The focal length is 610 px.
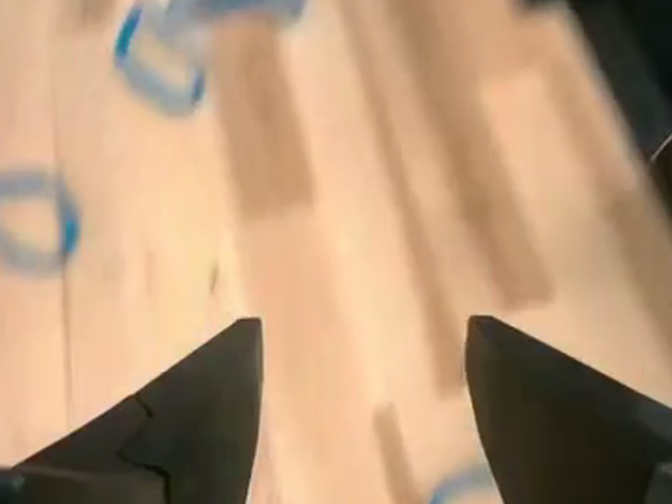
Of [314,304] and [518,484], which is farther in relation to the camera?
[314,304]

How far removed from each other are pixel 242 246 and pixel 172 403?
22.1 centimetres

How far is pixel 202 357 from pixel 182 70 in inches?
10.99

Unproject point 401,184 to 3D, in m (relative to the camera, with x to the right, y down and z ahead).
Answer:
(0.030, -0.032, 0.288)

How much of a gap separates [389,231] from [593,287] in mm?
89

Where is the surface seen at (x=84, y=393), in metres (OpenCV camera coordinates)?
(-0.115, 0.065, 0.276)

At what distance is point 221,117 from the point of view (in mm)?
316

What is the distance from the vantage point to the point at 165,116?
32.2 centimetres

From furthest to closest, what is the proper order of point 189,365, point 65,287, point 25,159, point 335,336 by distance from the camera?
point 25,159 → point 65,287 → point 335,336 → point 189,365

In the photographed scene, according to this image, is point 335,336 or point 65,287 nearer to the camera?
point 335,336

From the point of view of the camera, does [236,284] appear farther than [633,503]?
Yes

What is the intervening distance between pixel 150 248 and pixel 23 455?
10.9cm

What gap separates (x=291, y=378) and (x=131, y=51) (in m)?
0.210

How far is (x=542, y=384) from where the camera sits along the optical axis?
8.0 cm

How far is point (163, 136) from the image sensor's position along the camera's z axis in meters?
0.318

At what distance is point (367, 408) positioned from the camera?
25.6 centimetres

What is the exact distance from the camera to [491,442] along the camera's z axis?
0.096 m

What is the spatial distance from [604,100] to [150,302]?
0.234 meters

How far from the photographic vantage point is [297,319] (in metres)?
0.273

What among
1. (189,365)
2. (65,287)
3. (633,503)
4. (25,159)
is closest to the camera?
(633,503)

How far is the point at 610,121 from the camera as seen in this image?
0.929ft

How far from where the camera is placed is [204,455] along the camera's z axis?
0.068 metres

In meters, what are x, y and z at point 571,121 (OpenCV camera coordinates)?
(0.109, -0.061, 0.286)
